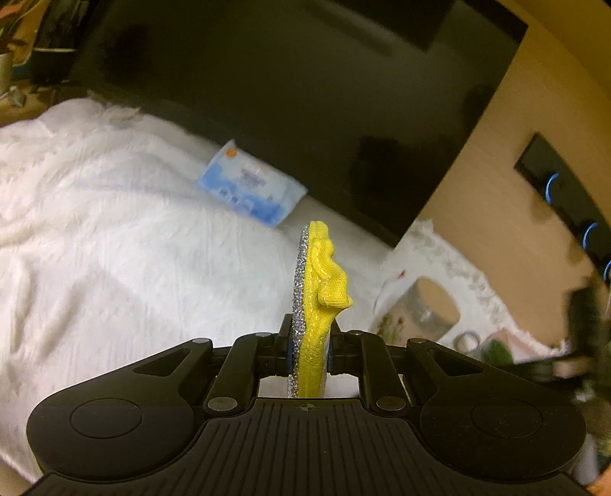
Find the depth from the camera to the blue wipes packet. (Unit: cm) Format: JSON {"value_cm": 36.0}
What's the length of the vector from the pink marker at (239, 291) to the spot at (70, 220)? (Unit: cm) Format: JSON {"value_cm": null}
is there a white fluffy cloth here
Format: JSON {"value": true}
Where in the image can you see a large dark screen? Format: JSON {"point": [306, 95]}
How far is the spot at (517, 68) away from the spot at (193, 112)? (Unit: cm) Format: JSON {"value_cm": 54.9}
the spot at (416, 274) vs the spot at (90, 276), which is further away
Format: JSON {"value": "spot at (416, 274)"}
